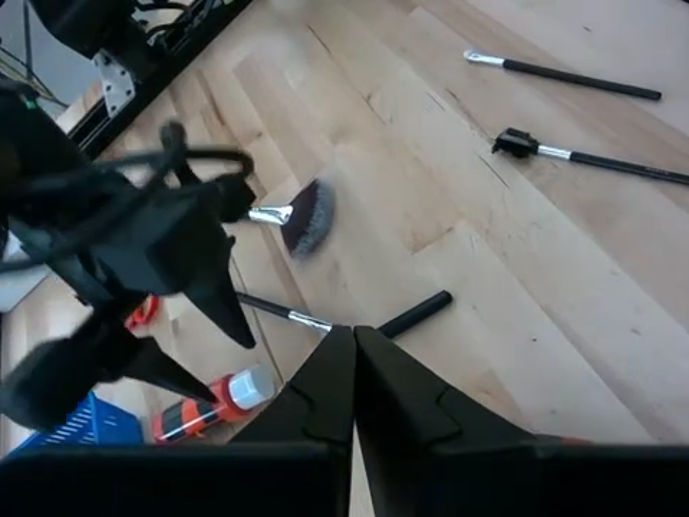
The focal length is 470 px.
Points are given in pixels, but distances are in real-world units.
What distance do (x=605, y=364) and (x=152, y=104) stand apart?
0.58 meters

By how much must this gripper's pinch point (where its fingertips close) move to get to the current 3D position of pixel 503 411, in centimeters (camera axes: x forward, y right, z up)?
(15.9, 8.7, -6.7)

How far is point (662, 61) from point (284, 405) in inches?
13.42

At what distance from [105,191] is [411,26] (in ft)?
1.01

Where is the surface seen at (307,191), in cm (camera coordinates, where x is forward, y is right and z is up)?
(38.8, -3.1, 5.6)

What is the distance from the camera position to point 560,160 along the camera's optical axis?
0.31m

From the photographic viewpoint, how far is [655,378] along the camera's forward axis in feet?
0.80

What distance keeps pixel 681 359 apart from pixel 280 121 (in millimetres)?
365

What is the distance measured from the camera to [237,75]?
52.1cm

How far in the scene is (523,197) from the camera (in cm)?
31.0

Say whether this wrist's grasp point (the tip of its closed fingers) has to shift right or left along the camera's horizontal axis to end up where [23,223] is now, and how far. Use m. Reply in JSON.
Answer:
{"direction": "left", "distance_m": 0.160}

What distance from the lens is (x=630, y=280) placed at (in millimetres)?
264

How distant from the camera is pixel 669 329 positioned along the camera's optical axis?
247mm

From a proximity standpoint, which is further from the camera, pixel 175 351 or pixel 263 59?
pixel 263 59

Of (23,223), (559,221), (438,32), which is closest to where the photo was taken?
(23,223)

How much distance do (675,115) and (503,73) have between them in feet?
0.38

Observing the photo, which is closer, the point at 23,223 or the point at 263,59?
the point at 23,223

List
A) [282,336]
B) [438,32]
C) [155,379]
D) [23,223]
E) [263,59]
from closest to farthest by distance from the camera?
[23,223] < [155,379] < [282,336] < [438,32] < [263,59]

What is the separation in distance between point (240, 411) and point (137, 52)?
0.47 meters

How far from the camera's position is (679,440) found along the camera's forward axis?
230mm

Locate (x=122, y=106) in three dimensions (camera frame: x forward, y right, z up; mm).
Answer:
(586, -290, 198)

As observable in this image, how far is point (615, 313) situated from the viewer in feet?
0.86

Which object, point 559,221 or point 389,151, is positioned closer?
point 559,221

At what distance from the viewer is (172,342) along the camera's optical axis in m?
0.41

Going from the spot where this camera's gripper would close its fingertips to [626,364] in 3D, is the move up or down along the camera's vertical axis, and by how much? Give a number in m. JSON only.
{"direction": "down", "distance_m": 0.035}

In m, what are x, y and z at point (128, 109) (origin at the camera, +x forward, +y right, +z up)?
(0.589, -0.284, 0.195)

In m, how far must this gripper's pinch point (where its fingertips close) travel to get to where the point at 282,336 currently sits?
0.26
